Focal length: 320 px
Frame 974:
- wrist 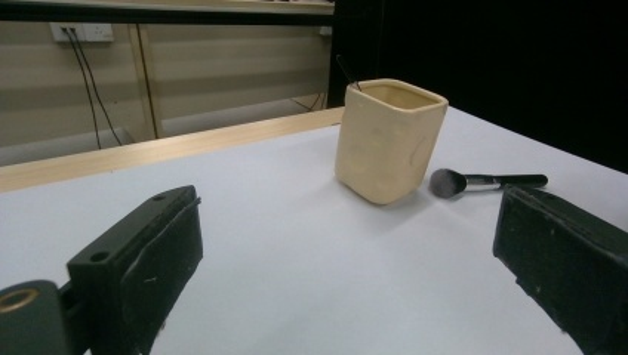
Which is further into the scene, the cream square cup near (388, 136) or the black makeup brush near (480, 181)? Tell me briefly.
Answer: The black makeup brush, by depth.
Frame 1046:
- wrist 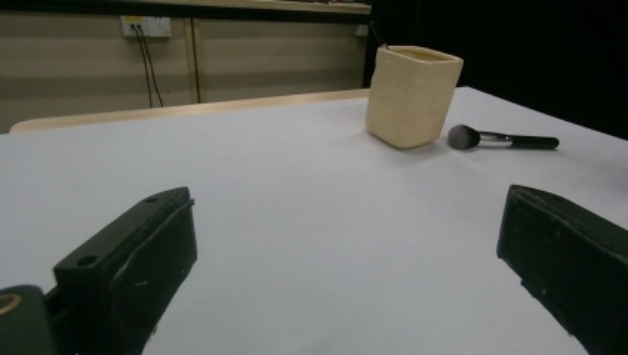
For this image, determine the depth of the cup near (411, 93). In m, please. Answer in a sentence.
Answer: It's roughly 0.357 m from the lens.
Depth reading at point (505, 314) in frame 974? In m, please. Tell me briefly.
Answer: 0.240 m from the camera.
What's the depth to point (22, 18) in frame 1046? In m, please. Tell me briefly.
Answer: About 1.043 m from the camera.
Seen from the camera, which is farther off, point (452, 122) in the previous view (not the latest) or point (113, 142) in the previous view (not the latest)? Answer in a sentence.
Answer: It's point (113, 142) in the previous view (not the latest).
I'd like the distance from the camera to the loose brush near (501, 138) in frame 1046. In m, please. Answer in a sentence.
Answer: I'd estimate 0.426 m.
